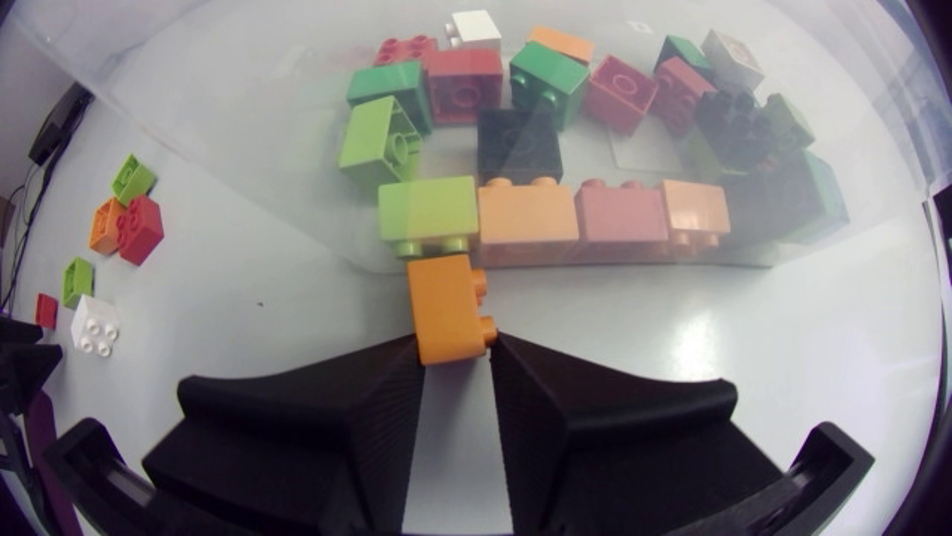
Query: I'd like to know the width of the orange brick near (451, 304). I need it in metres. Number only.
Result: 0.020
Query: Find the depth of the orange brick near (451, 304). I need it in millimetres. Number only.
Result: 98
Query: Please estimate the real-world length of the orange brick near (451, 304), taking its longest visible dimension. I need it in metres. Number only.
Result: 0.031
